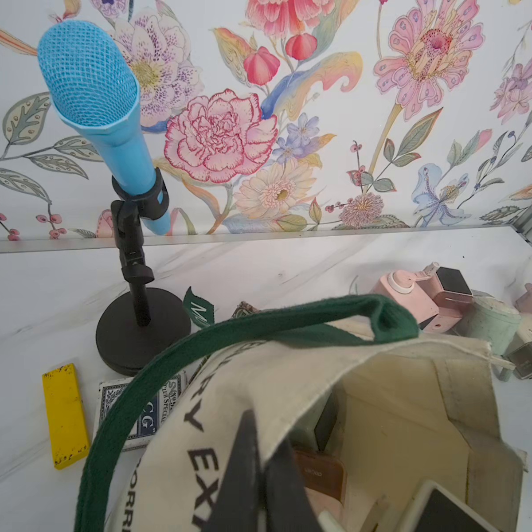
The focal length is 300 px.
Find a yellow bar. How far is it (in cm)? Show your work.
Location: (68, 429)
Opposite edges: (59, 368), (72, 463)
Apparent span = sqrt((72 - 59)^2 + (463 - 368)^2) = 96 px
Physical span: about 9.1 cm
Depth = focal length * physical span / apparent span = 300 * 9.1 / 96 = 28.4 cm
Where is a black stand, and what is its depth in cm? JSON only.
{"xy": [144, 320], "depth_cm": 35.5}
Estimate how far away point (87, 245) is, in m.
0.465
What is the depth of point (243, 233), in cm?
53.1
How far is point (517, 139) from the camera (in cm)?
54.3
